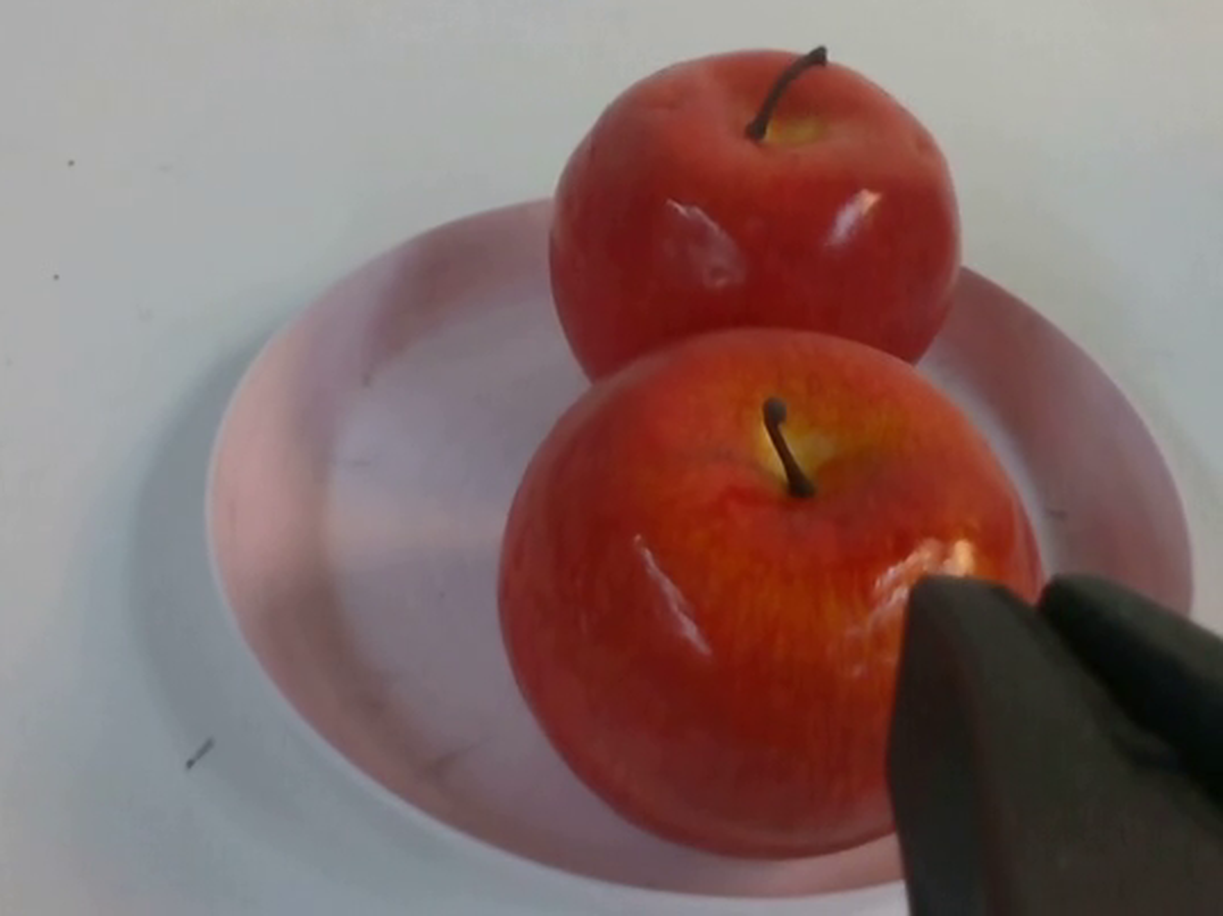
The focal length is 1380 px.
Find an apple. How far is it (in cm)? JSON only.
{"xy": [735, 508], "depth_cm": 18.4}
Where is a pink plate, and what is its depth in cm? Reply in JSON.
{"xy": [387, 421], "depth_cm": 29.7}
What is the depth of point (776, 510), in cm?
18.5
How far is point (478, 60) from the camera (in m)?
0.418
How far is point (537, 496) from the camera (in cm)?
20.4
